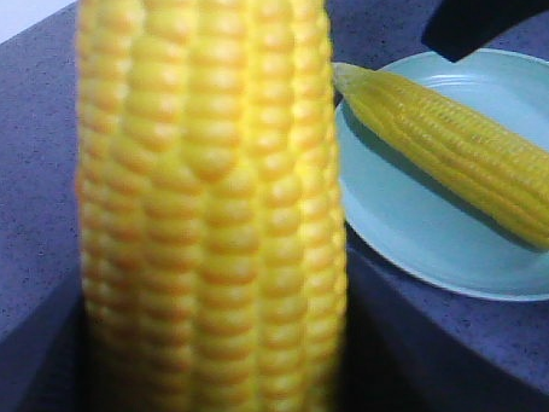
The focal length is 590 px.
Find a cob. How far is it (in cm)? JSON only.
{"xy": [538, 196], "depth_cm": 33.2}
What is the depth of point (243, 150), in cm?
8.6
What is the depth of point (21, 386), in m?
0.07
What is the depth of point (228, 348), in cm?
8.9
